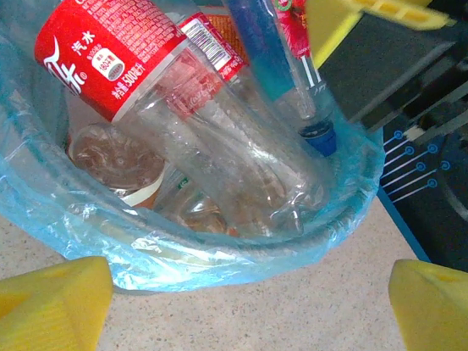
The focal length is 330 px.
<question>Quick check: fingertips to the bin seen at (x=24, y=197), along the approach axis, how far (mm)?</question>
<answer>It's 43 millimetres.</answer>
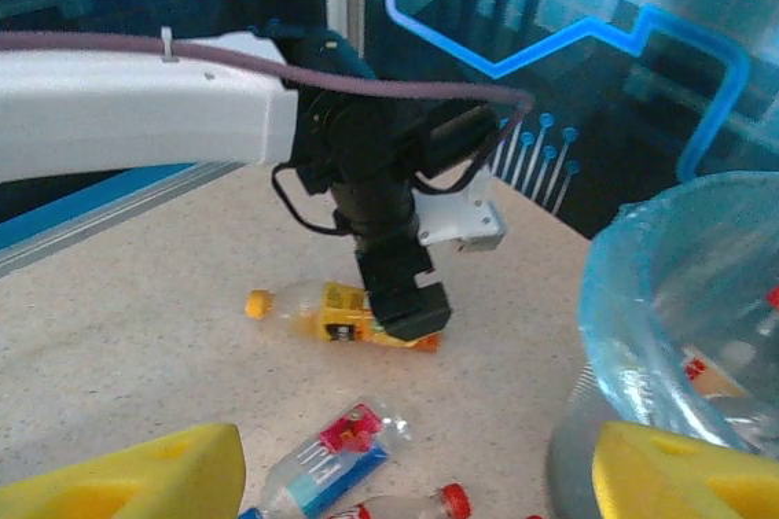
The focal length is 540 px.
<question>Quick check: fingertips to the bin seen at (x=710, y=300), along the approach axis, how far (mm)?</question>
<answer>It's 295 millimetres.</answer>
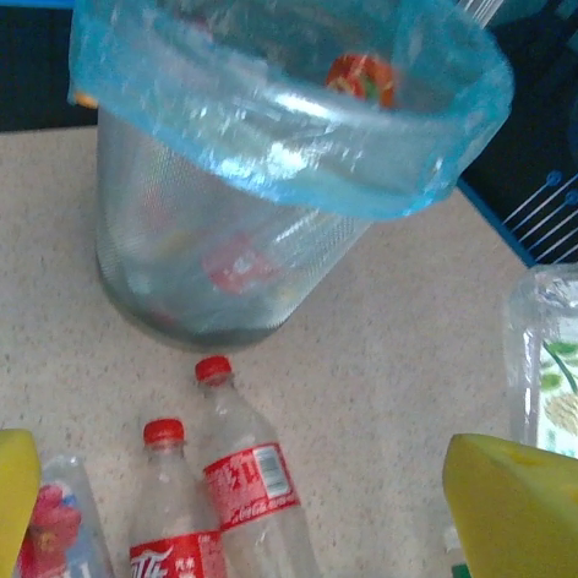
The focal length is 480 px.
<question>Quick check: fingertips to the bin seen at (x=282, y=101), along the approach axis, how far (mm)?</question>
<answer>It's 154 millimetres.</answer>
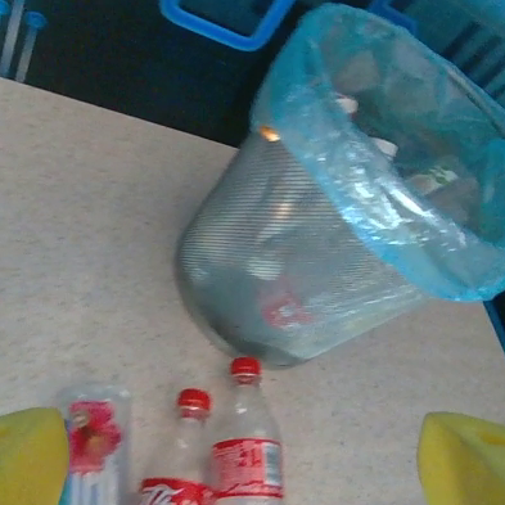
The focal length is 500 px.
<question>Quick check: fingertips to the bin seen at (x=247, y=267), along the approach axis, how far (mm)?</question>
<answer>It's 327 millimetres.</answer>
